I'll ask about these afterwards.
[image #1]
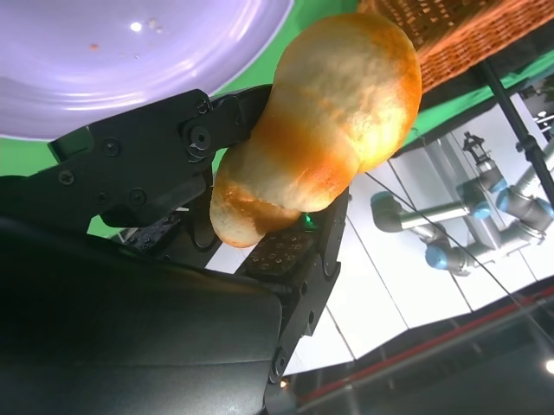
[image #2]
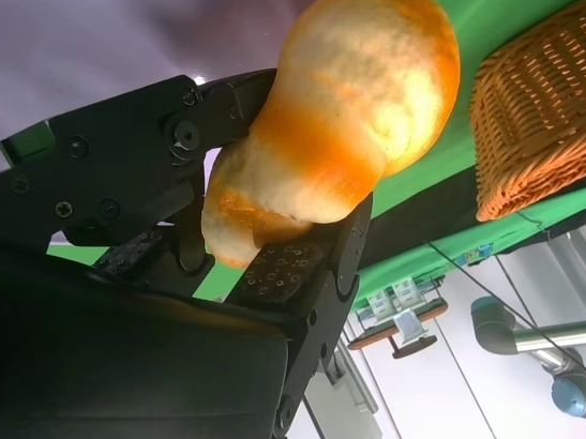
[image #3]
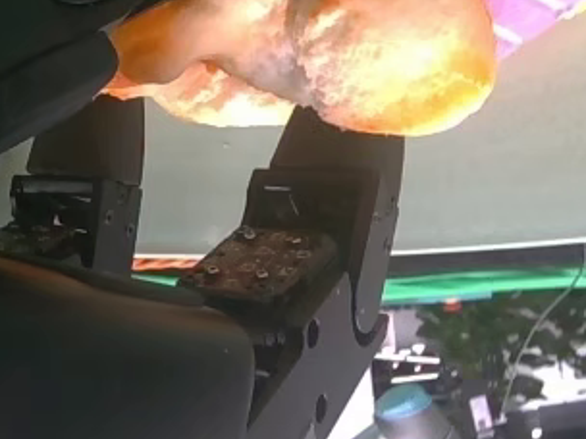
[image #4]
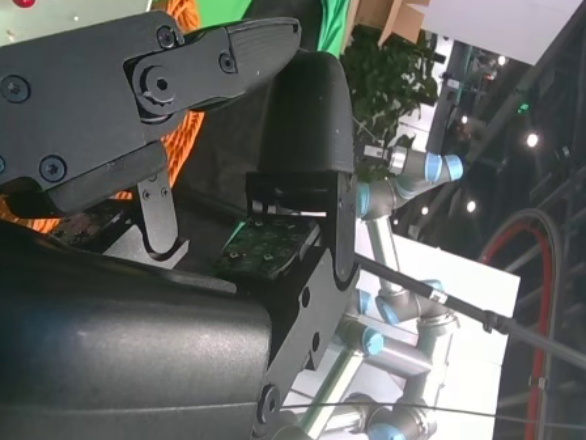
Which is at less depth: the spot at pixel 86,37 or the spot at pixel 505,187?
The spot at pixel 86,37

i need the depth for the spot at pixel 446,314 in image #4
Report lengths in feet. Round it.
6ft

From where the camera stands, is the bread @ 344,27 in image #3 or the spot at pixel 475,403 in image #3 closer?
The bread @ 344,27 in image #3

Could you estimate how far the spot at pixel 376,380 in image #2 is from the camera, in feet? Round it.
6ft

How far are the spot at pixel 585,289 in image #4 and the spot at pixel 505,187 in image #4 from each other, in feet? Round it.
6ft

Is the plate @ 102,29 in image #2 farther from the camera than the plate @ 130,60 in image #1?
No

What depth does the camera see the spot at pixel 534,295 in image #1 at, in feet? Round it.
12ft

